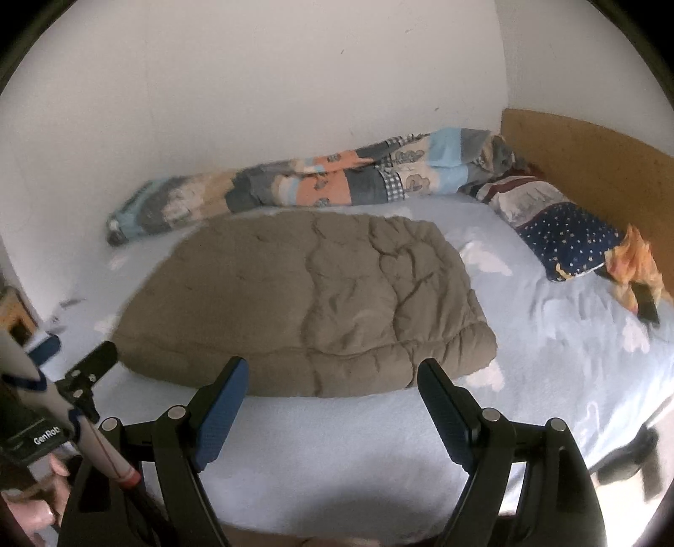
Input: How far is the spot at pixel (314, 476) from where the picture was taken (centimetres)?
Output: 21.9
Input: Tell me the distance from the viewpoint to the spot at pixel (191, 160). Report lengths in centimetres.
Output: 115.5
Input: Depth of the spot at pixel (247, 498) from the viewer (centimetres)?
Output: 20.2
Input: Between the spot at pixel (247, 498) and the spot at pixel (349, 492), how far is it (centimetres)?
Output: 11.2
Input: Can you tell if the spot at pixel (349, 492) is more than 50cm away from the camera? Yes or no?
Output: no
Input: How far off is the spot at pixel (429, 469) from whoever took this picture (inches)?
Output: 8.3
